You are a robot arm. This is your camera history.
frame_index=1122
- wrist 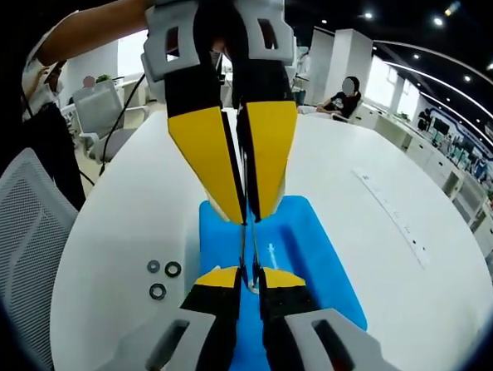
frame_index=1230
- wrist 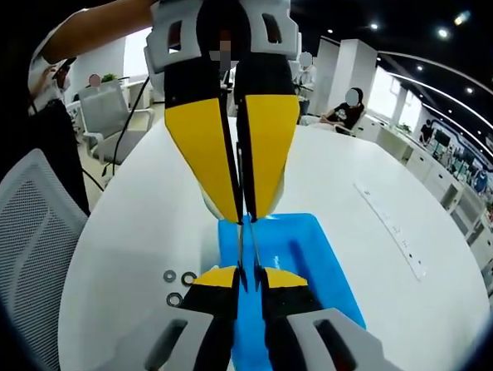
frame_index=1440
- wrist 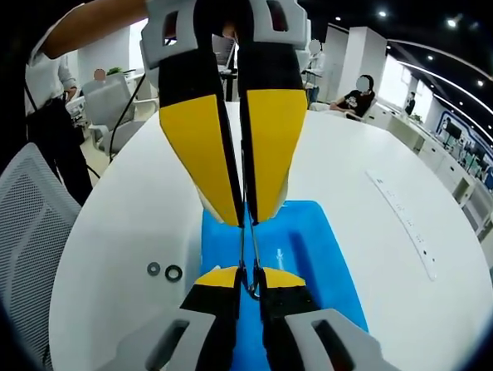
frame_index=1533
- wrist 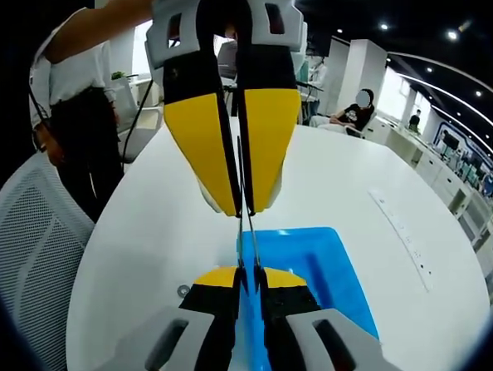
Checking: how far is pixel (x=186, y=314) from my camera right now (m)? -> 0.054m
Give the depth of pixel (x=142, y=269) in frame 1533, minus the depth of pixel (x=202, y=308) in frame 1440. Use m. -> 0.110m
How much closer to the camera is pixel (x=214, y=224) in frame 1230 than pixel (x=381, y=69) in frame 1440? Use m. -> 2.339m
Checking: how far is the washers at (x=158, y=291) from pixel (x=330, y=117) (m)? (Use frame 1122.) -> 2.215m
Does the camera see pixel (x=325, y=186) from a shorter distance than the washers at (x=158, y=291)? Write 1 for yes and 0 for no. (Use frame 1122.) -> 0
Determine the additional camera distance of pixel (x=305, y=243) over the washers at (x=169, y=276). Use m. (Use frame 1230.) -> 0.041m
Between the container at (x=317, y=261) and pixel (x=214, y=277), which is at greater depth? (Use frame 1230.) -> The container at (x=317, y=261)
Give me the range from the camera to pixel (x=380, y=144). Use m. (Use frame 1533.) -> 2.346m
